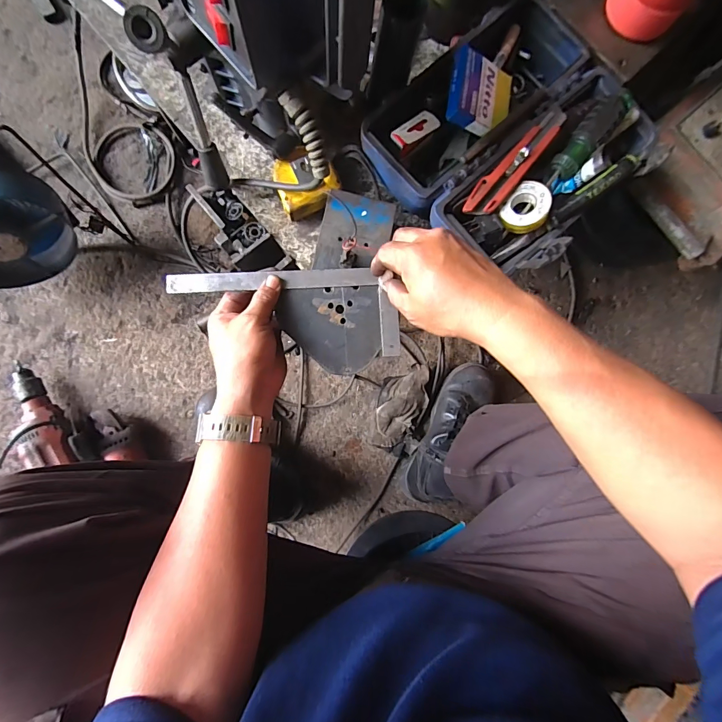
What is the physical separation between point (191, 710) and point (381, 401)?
21.62 inches

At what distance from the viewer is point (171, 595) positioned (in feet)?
0.93

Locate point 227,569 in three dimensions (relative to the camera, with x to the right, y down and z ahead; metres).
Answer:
(-0.103, 0.160, 0.296)

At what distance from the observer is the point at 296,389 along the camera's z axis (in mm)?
763

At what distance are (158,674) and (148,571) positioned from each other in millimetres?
72

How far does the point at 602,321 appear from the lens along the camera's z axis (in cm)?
80.8

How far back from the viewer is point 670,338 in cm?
80.6

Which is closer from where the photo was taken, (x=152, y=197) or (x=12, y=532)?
(x=12, y=532)

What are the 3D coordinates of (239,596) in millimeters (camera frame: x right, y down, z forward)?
(-93, 180, 295)

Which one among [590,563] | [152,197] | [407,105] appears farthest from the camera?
[152,197]

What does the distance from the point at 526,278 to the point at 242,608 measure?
769mm

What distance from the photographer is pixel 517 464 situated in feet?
1.66

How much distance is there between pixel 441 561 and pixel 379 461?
32.4 centimetres

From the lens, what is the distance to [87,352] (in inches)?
29.25

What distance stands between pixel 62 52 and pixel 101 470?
35.55 inches

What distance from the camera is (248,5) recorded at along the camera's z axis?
9.32 inches

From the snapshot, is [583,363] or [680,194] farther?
[680,194]

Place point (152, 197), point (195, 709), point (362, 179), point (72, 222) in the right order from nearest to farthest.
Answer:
point (195, 709), point (362, 179), point (72, 222), point (152, 197)

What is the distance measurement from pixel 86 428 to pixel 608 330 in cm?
102.6

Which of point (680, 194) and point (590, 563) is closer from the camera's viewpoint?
point (590, 563)

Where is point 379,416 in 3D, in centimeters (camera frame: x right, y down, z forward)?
(3.8, 10.9, 75.2)

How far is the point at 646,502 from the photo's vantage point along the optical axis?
258mm

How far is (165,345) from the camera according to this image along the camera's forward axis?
752 millimetres
